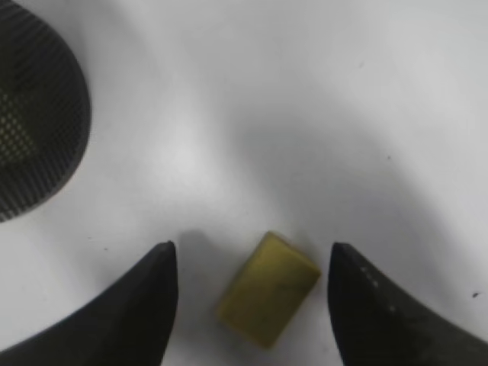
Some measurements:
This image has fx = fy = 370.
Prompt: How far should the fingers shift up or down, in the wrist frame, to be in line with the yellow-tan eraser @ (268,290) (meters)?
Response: down: 0.010 meters

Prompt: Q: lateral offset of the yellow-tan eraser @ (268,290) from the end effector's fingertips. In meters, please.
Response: right: 0.006 meters

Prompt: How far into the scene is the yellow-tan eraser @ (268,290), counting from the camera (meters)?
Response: ~0.129 meters

